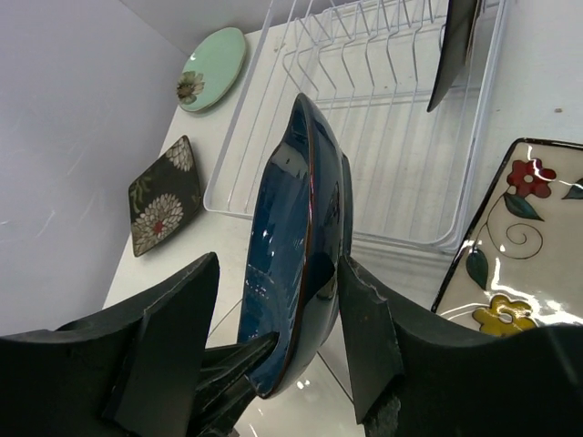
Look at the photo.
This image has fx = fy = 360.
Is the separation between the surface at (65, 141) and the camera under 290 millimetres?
no
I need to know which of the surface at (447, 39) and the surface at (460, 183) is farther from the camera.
the surface at (460, 183)
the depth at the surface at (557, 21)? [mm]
391 millimetres
